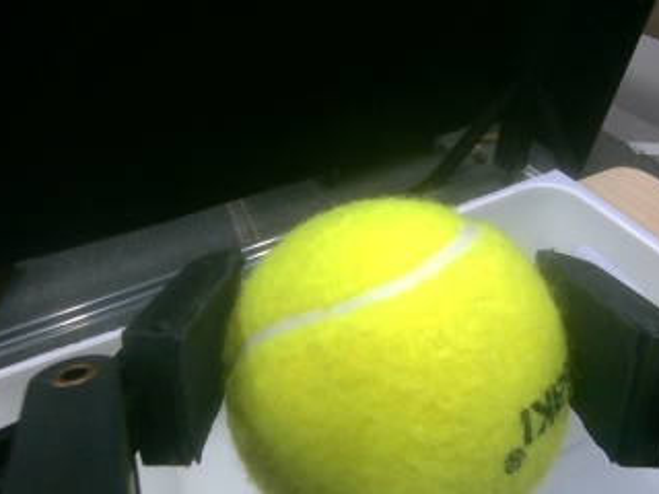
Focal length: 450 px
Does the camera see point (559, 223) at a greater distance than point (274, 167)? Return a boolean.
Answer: False
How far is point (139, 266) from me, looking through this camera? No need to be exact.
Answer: 1.27 metres
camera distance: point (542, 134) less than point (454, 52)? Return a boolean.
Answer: False
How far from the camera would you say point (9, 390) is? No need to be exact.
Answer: 0.17 metres
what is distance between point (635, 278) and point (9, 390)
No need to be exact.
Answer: 0.26 metres
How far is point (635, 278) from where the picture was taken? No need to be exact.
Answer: 0.19 metres
